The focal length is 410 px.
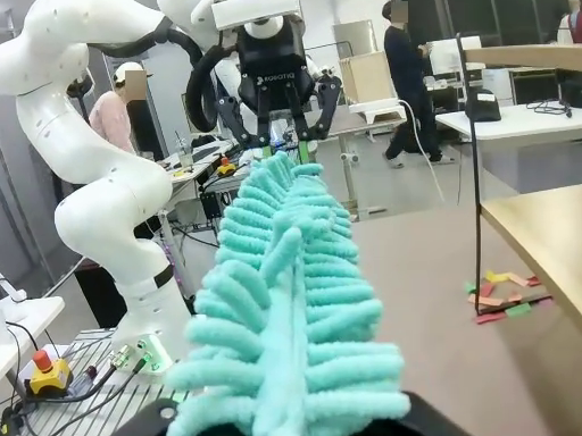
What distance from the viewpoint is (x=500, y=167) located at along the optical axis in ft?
11.19

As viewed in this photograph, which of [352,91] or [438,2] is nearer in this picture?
[352,91]

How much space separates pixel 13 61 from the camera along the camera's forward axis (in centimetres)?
57.0

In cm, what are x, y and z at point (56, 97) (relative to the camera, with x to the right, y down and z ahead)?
(-43.4, -23.2, 65.7)

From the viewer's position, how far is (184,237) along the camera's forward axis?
7.660 feet

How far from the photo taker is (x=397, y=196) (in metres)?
3.37

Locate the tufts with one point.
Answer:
(287, 326)

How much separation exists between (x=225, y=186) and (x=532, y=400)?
74.41 inches

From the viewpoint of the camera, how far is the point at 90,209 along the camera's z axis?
0.60 metres

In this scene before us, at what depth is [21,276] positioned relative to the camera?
3085mm

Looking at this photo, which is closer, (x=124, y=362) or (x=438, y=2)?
(x=124, y=362)

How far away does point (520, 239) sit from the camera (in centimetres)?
36.6

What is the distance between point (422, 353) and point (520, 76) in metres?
6.47

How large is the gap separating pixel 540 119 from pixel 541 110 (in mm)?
232

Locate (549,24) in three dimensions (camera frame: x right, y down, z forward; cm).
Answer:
(444.9, -331.6, 545.6)

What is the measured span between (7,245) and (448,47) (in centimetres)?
532.2

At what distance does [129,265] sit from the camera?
26.88 inches
